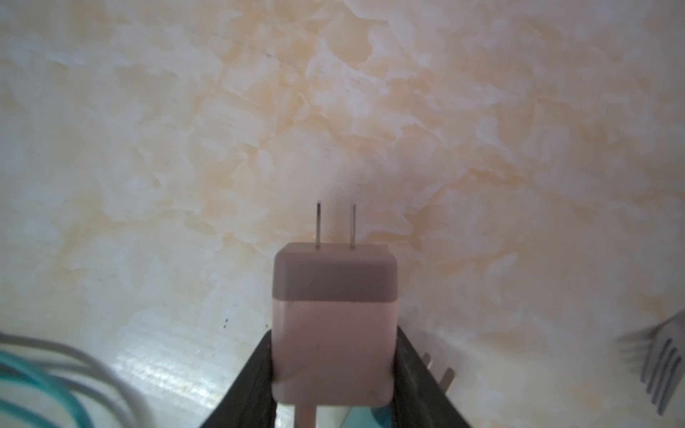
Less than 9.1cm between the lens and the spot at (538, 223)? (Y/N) N
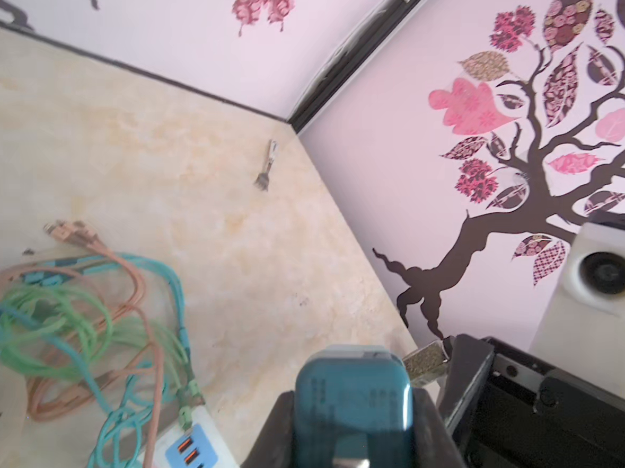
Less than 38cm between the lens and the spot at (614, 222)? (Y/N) Y
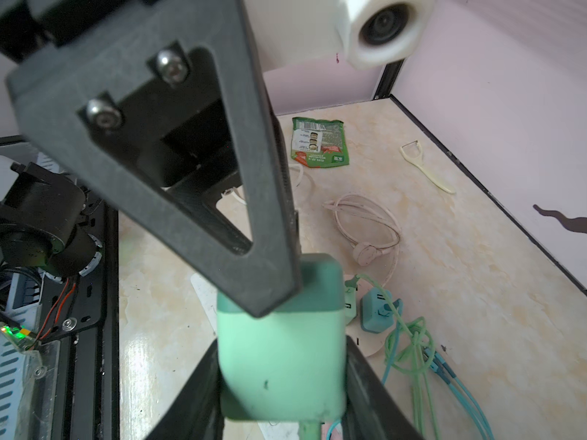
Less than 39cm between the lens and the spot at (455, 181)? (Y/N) N
